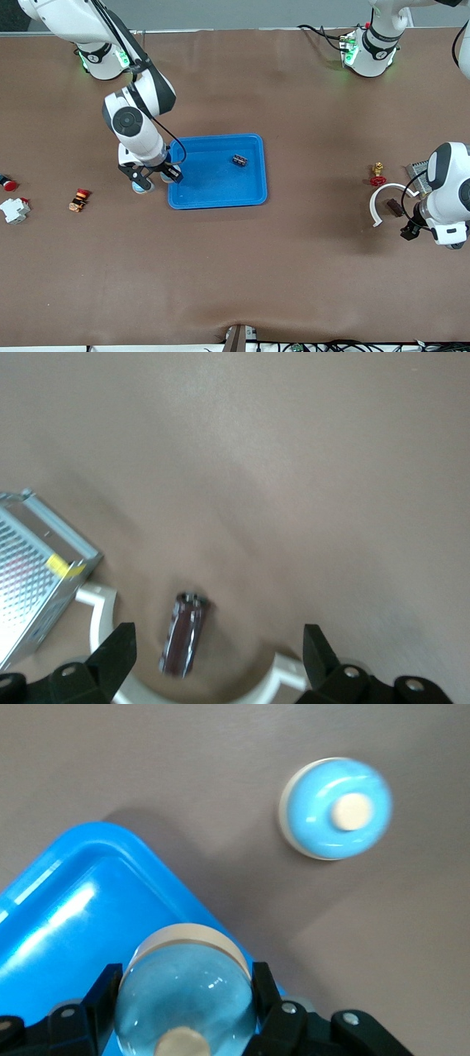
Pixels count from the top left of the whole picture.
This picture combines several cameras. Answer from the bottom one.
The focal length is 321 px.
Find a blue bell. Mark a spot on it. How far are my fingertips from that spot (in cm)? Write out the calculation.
Where the fingertips would meet: at (186, 975), depth: about 16.4 cm
Blue bell: at (185, 988), depth: about 11.8 cm
Forward = object depth - fingertip depth = 11.8 - 16.4 = -4.6 cm
Right of the fingertips: about 0.3 cm
Down from the fingertips: about -1.2 cm
Total distance = sqrt(forward^2 + right^2 + down^2) = sqrt((-4.6)^2 + 0.3^2 + (-1.2)^2) = 4.8 cm
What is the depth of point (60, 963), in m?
0.23
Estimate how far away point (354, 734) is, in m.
0.20
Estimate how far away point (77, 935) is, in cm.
22.1
